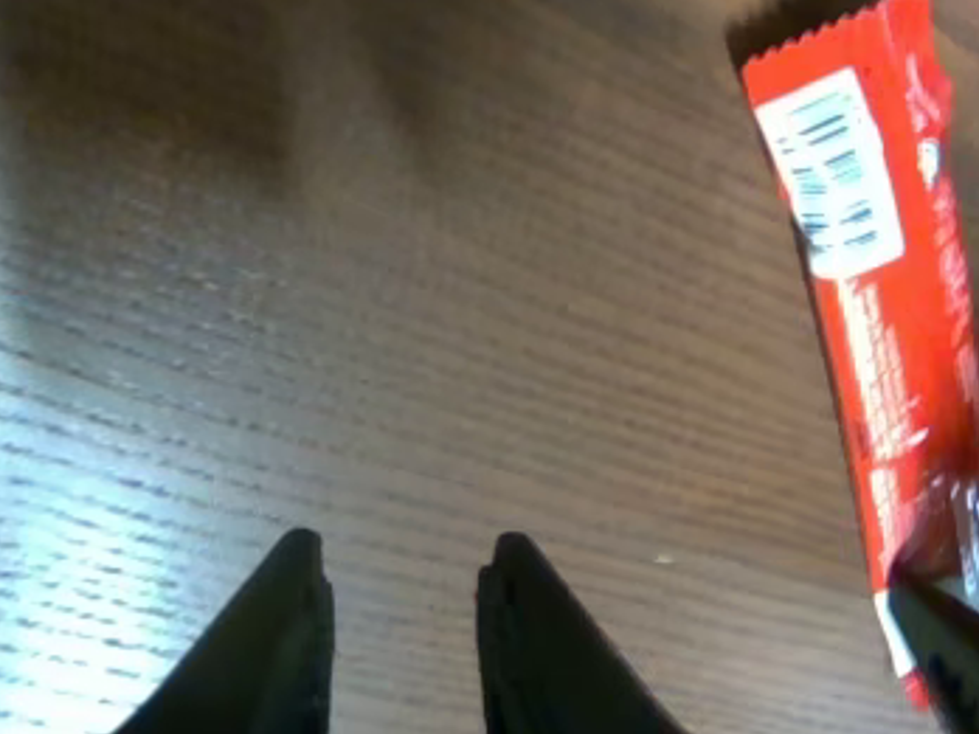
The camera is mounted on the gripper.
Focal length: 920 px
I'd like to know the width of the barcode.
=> 1.6 cm
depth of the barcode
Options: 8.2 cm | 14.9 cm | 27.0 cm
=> 14.9 cm
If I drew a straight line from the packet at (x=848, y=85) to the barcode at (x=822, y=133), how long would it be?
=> 0.8 cm
